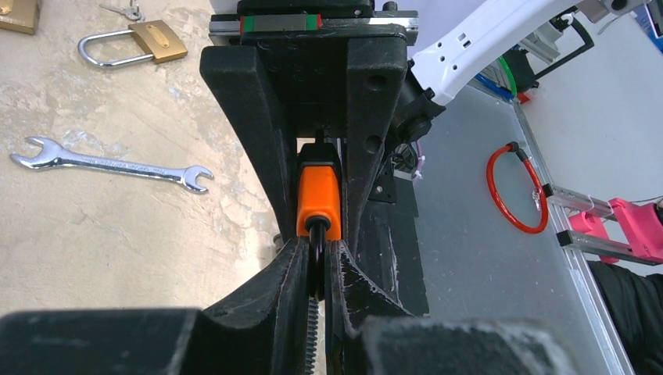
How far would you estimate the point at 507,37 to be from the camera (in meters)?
0.366

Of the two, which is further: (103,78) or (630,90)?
(630,90)

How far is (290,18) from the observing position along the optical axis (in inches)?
4.81

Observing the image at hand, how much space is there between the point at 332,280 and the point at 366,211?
39.0cm

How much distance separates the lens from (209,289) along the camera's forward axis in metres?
0.335

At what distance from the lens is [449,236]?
54.2 cm

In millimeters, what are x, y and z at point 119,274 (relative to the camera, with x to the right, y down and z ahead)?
(-196, 78, 303)

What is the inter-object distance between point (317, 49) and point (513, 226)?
63.7cm

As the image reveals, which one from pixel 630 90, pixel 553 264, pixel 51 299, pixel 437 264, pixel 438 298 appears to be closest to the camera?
pixel 51 299

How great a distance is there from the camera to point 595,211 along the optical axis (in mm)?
816

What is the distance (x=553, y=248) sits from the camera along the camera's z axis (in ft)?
2.241

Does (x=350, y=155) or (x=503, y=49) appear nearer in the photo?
(x=350, y=155)

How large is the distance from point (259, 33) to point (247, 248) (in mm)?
289

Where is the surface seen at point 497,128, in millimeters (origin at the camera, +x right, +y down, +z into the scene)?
(390, -146, 810)

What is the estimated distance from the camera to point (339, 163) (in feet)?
0.553

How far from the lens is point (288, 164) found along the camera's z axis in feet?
0.534

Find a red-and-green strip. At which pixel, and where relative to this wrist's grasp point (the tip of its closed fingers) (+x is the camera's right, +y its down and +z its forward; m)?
(280, 23), offset (-0.013, -0.085, -0.026)

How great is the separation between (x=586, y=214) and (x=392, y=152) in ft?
1.981
